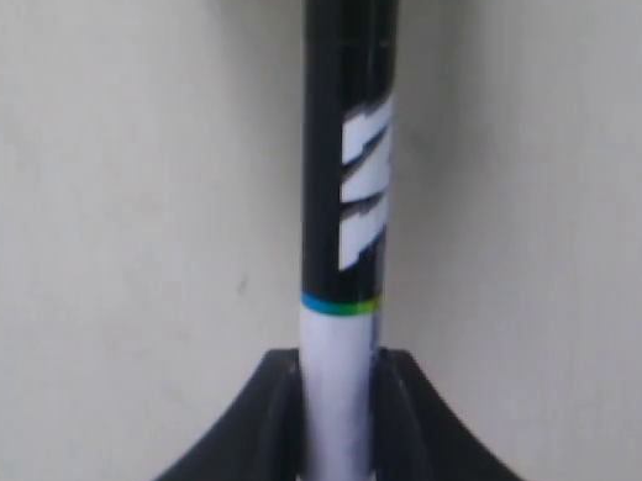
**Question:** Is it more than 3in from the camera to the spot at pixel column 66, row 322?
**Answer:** Yes.

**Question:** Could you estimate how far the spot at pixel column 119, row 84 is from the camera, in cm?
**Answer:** About 13.8cm.

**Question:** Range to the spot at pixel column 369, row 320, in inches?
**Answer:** About 4.0in.

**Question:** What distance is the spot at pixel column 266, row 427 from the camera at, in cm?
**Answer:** About 8.6cm.

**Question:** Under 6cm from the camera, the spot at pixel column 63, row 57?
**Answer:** No.

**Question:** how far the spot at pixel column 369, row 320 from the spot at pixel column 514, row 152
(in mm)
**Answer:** About 57mm.

